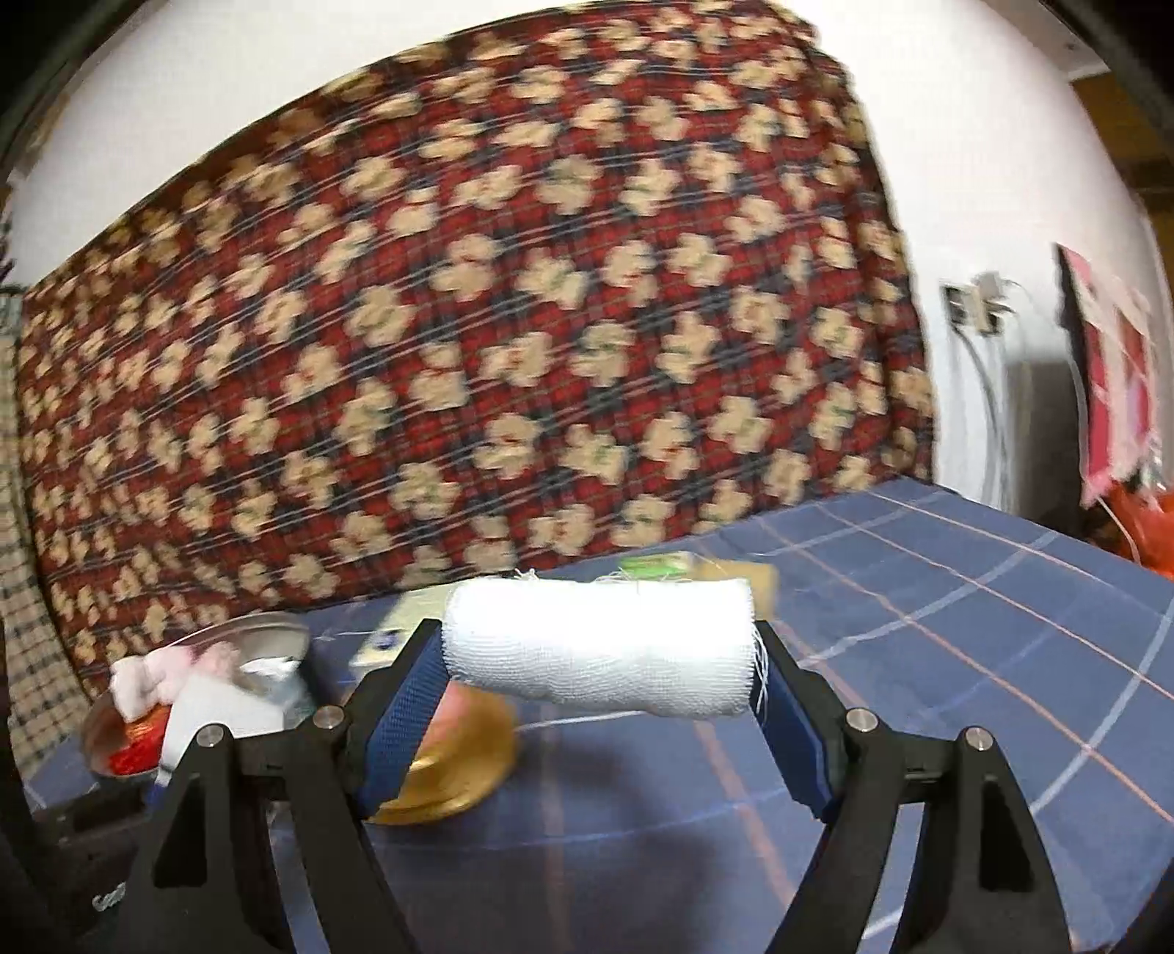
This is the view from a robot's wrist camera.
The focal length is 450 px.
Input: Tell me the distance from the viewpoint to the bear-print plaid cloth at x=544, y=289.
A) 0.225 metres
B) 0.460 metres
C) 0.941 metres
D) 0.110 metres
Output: B)
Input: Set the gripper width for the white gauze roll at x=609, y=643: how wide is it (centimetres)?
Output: 3.2 centimetres
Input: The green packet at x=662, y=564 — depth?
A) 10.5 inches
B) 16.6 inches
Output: B)
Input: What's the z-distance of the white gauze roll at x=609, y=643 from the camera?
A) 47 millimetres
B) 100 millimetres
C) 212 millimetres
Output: B)
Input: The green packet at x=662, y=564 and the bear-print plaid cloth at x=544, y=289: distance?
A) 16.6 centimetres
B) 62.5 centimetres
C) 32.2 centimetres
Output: C)
